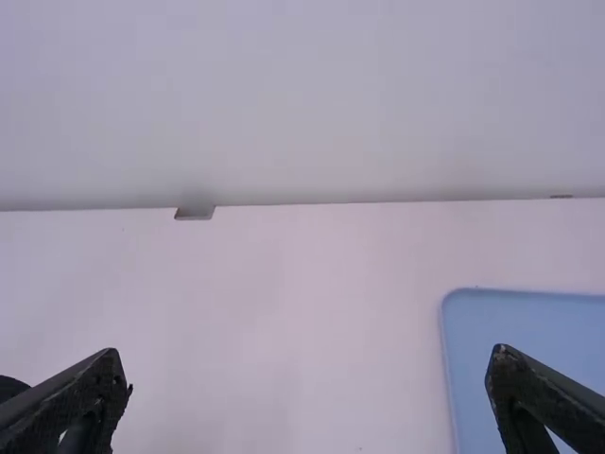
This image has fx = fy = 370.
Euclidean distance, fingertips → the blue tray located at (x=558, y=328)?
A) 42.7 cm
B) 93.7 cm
A
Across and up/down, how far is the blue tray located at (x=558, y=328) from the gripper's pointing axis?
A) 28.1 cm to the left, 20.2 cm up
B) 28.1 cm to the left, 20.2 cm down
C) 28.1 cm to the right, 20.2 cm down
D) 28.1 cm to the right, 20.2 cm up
C
